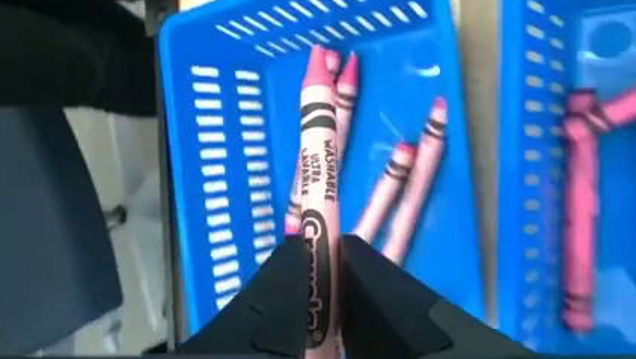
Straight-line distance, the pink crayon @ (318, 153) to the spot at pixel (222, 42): 11 cm.
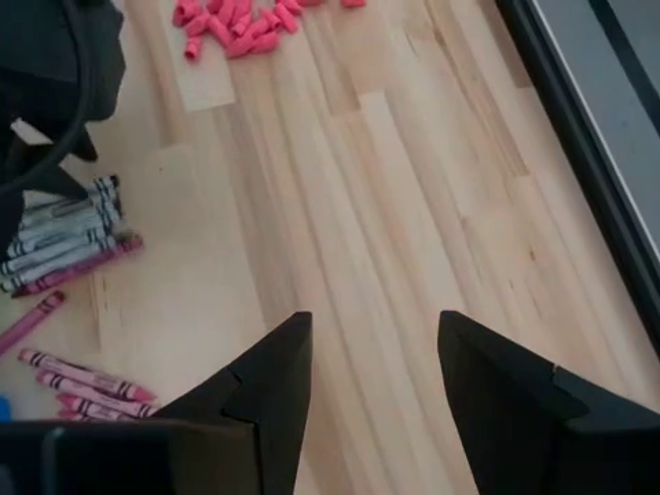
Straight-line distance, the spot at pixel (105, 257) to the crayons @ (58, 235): 4 cm.
